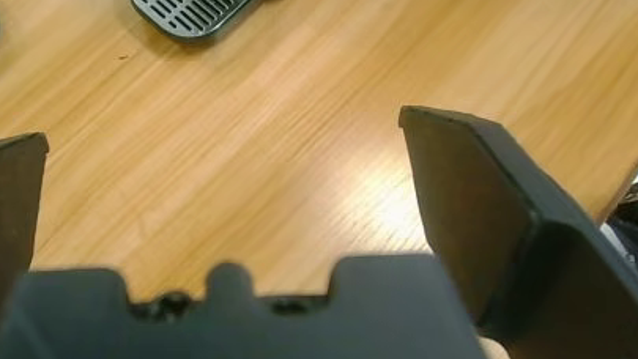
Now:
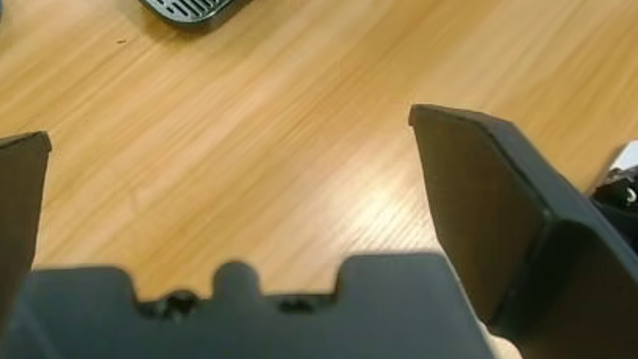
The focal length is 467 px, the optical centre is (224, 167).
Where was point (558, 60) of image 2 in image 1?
[579, 65]
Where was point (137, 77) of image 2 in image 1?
[141, 95]
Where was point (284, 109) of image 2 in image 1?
[293, 125]
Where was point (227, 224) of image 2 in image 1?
[238, 247]
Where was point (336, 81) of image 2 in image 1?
[347, 93]
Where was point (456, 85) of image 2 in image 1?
[472, 95]
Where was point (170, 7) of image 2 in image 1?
[173, 21]
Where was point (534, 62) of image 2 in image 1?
[554, 67]
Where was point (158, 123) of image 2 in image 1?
[164, 143]
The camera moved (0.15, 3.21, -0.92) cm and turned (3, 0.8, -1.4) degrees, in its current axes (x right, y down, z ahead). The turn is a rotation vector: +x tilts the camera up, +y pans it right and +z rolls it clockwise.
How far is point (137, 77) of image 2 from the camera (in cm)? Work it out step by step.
In image 1: (141, 95)
Lens distortion: small
Without the rotation = (141, 95) rotated by (-3, -0.8, 1.4) degrees = (136, 118)
Disparity in y = 118 - 77 = 41 px
Pixels from centre = 118 - 167 = -49 px
Depth = (focal length * move down - pixels from centre * move ahead) / disparity = (467 * 3.21 - (-49) * (-0.92)) / 41 = (1499.07 - 45.08) / 41 = 1453.99 / 41 = 35.5 cm
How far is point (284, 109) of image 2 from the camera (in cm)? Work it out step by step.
In image 1: (293, 125)
Lens distortion: small
Without the rotation = (293, 125) rotated by (-3, -0.8, 1.4) degrees = (287, 151)
Disparity in y = 151 - 109 = 42 px
Pixels from centre = 151 - 167 = -16 px
Depth = (focal length * move down - pixels from centre * move ahead) / disparity = (467 * 3.21 - (-16) * (-0.92)) / 42 = (1499.07 - 14.72) / 42 = 1484.35 / 42 = 35.3 cm
